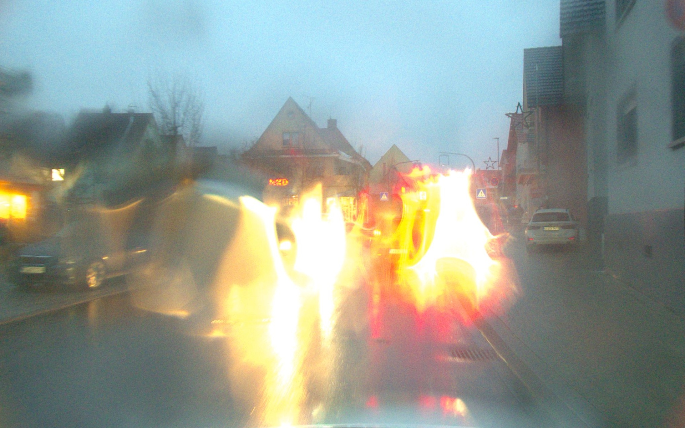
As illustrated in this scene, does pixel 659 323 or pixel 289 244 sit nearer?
pixel 659 323

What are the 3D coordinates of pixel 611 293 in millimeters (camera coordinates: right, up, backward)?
(4424, -1321, -9684)

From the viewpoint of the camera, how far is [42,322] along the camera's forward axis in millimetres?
11050

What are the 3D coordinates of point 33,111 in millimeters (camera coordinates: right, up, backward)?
(-22001, 6622, -40222)

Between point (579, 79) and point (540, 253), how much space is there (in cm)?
997

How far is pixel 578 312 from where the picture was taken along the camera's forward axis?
818 centimetres

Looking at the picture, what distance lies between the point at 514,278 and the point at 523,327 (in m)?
5.83

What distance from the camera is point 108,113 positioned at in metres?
57.3

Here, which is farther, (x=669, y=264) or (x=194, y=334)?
(x=669, y=264)

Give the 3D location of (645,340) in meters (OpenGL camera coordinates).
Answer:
(3.29, -1.38, -6.38)

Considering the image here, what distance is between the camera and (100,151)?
20.4m

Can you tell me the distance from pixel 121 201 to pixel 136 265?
43132 millimetres

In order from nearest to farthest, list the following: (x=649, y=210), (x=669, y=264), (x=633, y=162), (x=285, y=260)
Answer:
(x=669, y=264) < (x=649, y=210) < (x=633, y=162) < (x=285, y=260)

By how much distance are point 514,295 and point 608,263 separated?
3.82 m

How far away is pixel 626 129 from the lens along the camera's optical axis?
11.8 meters

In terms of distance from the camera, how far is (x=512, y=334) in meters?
7.26

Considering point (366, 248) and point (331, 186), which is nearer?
point (366, 248)

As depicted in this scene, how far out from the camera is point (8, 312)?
918cm

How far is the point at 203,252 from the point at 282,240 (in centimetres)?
486

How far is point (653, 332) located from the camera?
6.76m

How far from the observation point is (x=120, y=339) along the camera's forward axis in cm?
692

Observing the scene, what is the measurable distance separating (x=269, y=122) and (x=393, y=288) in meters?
47.7

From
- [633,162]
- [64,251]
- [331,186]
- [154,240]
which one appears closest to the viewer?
[633,162]
